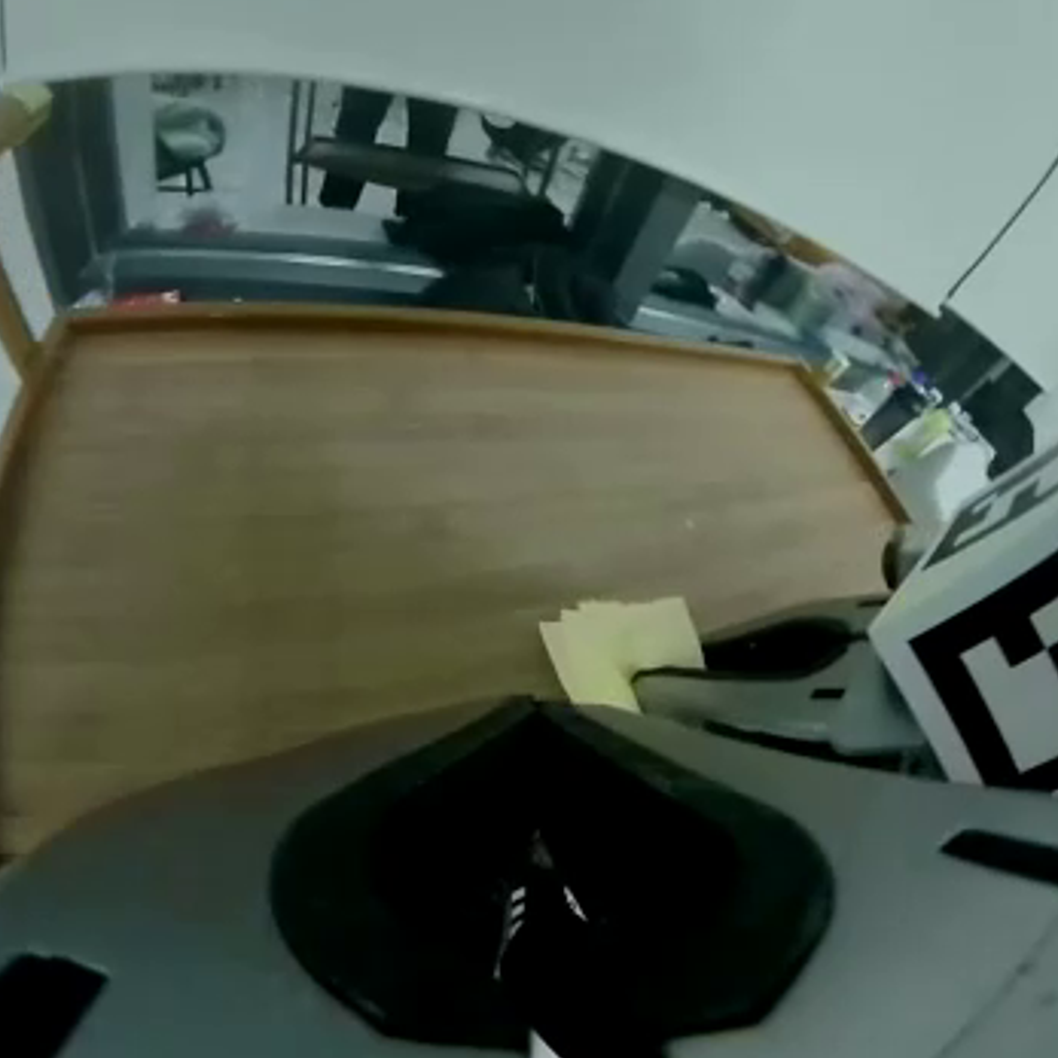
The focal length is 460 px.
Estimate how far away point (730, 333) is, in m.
1.02
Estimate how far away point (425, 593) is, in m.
0.20
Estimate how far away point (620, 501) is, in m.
0.27
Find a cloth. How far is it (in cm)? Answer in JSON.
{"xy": [620, 647], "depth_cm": 19.5}
